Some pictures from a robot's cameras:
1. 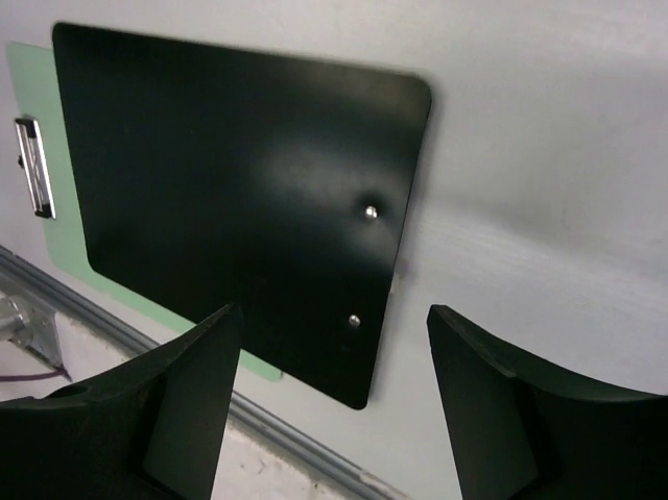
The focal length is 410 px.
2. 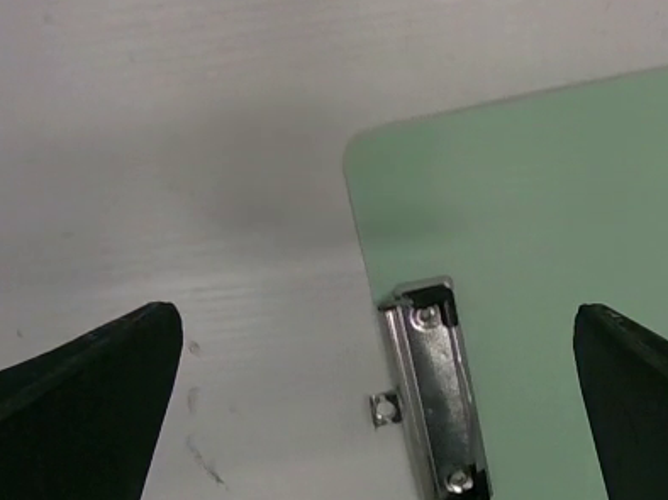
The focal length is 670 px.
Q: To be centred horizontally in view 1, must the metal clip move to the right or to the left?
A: right
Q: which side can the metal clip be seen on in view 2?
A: right
